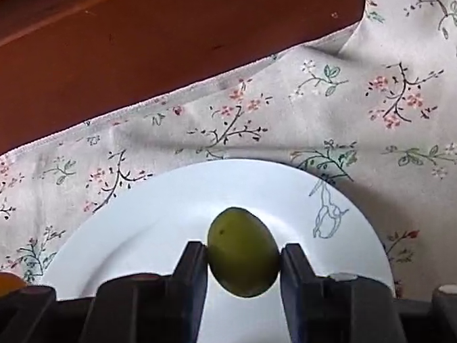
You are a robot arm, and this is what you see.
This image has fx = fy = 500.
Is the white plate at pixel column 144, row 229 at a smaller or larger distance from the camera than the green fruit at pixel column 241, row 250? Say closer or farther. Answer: farther
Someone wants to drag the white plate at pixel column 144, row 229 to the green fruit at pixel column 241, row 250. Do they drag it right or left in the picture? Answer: right
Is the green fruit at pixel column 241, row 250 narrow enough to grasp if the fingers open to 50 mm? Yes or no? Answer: yes
